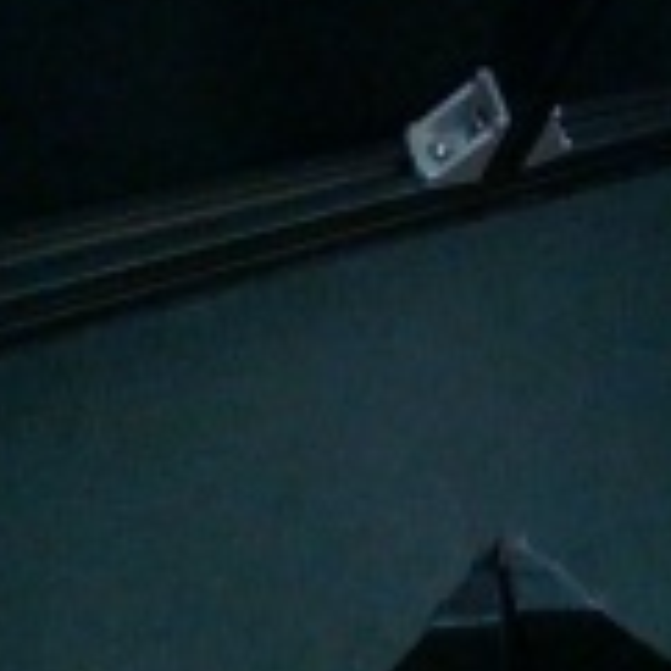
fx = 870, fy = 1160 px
Operator: How far apart are pixel (440, 363) and pixel (446, 69) in real space, point to point, in cm? Tell me briefly.
Robot: Pixel (440, 363) and pixel (446, 69) are 7.7 centimeters apart.
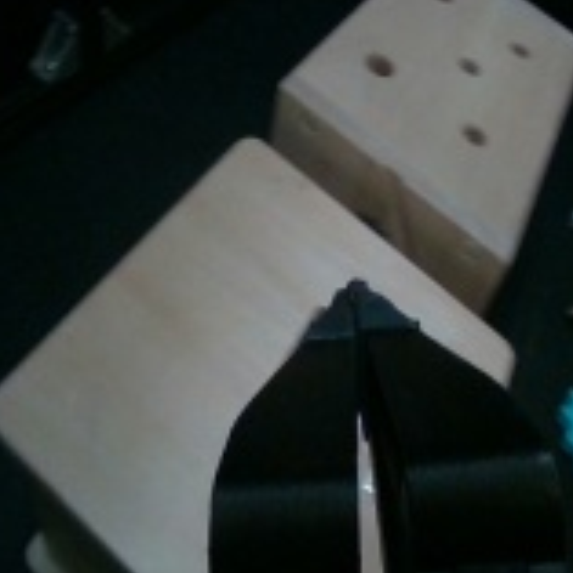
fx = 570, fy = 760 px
Operator: How far apart are pixel (567, 428) and pixel (312, 220) in real space, point to point, in cm? Tell me briefly.
Robot: Pixel (567, 428) and pixel (312, 220) are 19.6 centimeters apart.
